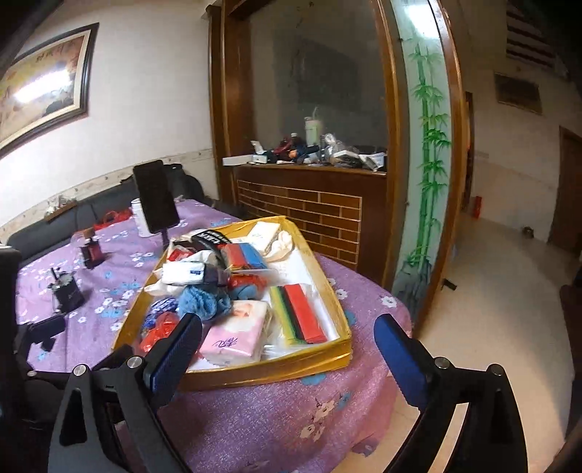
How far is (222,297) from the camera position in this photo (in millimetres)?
233

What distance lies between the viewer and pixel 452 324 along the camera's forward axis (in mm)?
1050

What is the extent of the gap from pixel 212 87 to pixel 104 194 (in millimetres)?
1214

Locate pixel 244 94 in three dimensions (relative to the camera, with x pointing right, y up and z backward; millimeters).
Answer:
(-328, 1216, -1408)

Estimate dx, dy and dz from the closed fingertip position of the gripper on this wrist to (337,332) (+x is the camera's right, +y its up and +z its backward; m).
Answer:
(0.048, -0.042, -0.073)

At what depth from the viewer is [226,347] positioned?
7.25 inches

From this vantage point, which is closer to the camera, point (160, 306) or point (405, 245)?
point (160, 306)

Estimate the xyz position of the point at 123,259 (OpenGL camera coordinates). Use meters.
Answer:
(-0.383, -0.021, -0.421)

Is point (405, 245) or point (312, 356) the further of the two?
point (405, 245)

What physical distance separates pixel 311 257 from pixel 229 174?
1.561 metres

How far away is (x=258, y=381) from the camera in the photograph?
6.63 inches

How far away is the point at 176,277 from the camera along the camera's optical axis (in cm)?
21.0

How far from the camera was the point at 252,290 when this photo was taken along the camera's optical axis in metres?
0.272

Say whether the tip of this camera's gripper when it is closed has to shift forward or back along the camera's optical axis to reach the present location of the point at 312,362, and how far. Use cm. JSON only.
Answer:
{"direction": "forward", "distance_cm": 3.8}

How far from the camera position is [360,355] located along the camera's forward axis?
0.204m

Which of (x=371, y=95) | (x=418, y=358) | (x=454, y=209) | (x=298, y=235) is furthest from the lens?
(x=371, y=95)

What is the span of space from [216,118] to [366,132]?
1282 millimetres

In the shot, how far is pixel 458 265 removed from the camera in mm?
1589

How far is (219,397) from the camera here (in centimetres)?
16.1

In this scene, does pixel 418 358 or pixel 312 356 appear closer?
pixel 418 358

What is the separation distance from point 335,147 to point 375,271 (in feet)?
1.952

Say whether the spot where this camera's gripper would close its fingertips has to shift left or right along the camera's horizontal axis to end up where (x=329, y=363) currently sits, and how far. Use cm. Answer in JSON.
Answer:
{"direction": "right", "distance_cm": 3.5}

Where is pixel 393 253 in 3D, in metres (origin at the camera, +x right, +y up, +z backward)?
(0.474, -0.012, -0.924)

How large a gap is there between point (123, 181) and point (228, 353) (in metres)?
1.840

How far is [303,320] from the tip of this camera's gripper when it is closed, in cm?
9.3

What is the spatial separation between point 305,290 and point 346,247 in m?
0.810

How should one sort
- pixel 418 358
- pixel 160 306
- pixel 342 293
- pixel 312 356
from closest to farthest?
pixel 418 358 < pixel 312 356 < pixel 160 306 < pixel 342 293
